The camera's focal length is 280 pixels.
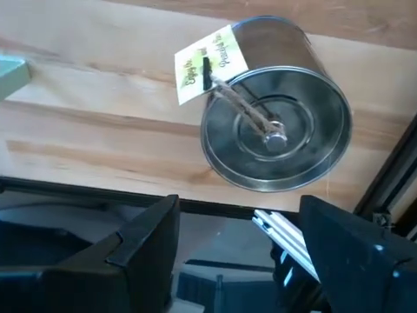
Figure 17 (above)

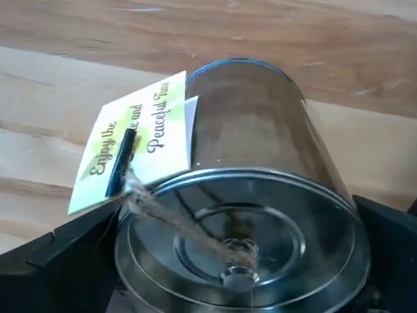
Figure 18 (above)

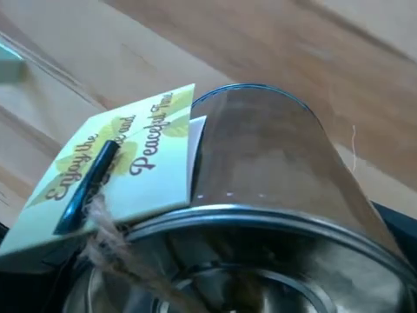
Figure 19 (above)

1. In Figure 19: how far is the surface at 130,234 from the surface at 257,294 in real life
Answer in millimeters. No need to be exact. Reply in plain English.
That's roughly 33 millimetres.
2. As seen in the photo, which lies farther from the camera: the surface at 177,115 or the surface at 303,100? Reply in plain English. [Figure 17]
It's the surface at 177,115.
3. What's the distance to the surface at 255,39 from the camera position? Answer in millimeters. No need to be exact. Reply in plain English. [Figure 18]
The camera is 129 millimetres from the surface at 255,39.
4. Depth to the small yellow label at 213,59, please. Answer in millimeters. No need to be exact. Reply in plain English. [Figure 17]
I'd estimate 146 millimetres.
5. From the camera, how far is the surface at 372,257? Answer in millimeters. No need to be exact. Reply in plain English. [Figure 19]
61 millimetres.
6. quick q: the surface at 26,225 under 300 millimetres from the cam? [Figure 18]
yes
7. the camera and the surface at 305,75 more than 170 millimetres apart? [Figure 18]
no
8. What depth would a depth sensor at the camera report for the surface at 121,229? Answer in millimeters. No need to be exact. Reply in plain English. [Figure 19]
Roughly 66 millimetres.
